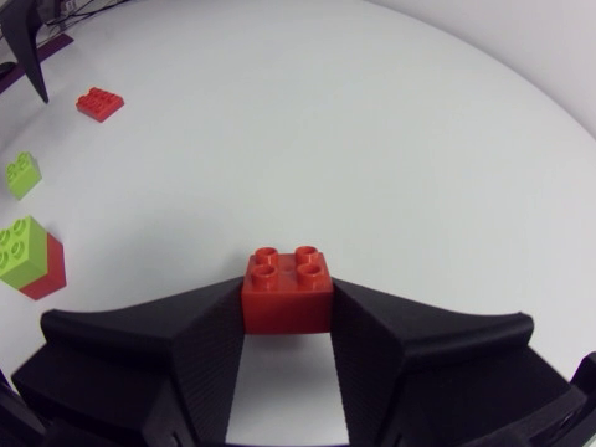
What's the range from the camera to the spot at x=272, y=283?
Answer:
The spot at x=272, y=283 sits about 9.9cm away.
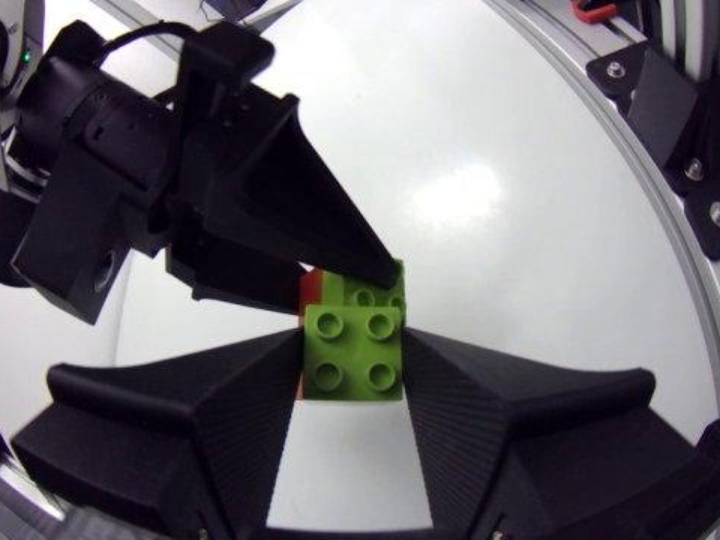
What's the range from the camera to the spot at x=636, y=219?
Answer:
The spot at x=636, y=219 sits about 16.3cm away.
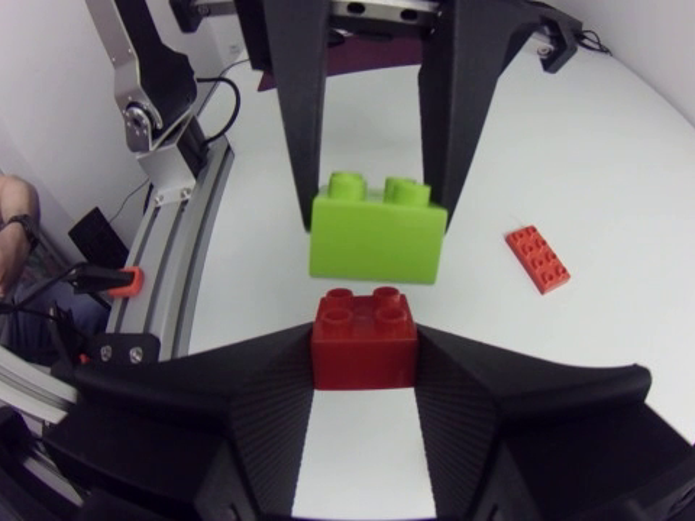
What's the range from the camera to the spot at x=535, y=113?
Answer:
The spot at x=535, y=113 sits about 38.8cm away.
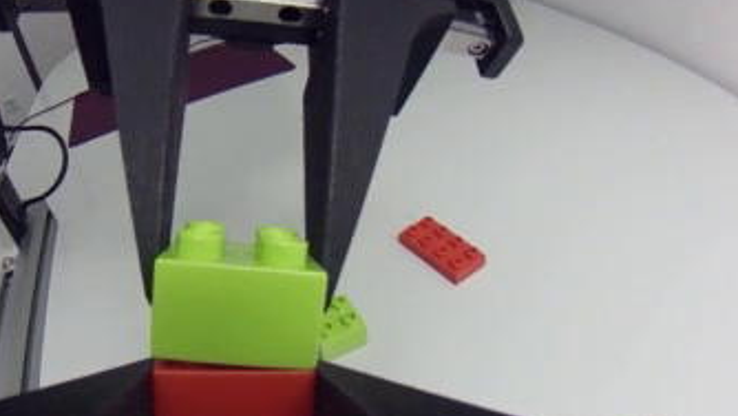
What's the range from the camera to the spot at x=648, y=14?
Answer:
The spot at x=648, y=14 sits about 68.1cm away.
